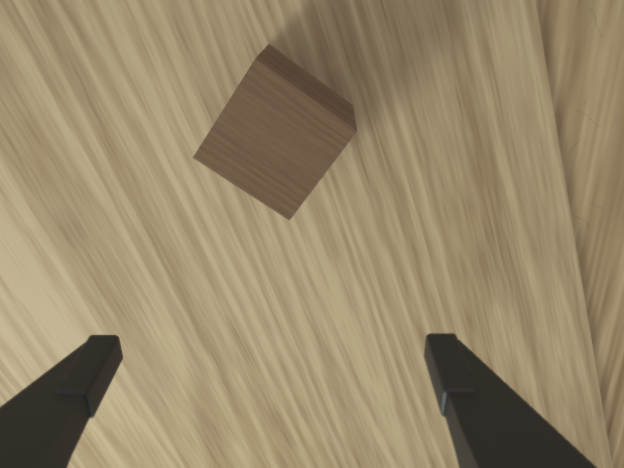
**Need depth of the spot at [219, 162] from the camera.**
about 7.8 in

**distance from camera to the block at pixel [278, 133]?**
about 7.6 in

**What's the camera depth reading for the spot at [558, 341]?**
about 11.0 in

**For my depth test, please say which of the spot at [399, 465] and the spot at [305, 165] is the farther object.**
the spot at [399, 465]

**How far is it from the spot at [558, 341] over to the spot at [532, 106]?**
about 5.0 in

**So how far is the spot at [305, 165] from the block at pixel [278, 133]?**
about 0.6 in

